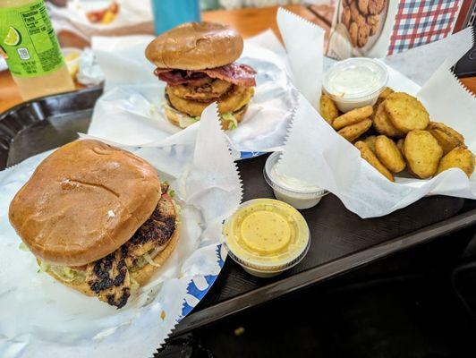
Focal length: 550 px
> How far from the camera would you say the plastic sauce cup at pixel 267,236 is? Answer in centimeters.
Roughly 42.6 cm.
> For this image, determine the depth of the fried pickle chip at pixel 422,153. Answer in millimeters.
Roughly 466 mm.
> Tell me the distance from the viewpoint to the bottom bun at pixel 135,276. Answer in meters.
Roughly 0.412 m.
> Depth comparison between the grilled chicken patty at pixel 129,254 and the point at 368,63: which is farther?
The point at 368,63.
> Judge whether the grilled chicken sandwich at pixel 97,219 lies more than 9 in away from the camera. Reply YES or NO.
YES.
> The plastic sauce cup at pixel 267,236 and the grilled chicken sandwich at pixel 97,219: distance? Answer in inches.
Roughly 5.1 in.
